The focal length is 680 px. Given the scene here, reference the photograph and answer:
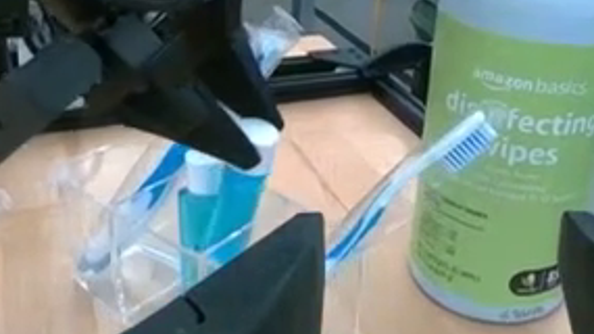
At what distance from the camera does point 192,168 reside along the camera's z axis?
0.374m

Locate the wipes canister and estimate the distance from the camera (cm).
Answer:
(524,120), 33.6 cm

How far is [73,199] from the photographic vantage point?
52.2cm

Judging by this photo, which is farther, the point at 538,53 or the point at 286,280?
the point at 538,53

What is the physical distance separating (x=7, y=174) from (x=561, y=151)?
41.6cm

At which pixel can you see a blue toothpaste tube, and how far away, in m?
(213, 199), 0.375 m

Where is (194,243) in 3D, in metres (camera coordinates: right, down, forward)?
(-0.055, 0.041, 0.385)

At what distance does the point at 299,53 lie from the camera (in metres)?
0.764

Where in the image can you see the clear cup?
(134, 276)

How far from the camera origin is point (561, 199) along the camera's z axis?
0.362 metres

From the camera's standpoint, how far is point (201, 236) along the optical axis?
15.04 inches

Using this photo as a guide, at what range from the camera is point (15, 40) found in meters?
0.595

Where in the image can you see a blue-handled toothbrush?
[394, 193]

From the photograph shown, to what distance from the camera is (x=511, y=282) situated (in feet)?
1.272

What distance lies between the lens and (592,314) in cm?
8.9

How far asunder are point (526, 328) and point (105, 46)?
29.1cm

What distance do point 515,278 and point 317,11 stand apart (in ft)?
10.679

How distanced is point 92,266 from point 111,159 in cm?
14.2

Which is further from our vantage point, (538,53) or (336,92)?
(336,92)

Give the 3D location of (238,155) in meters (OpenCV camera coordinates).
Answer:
(-0.026, -0.006, 0.324)
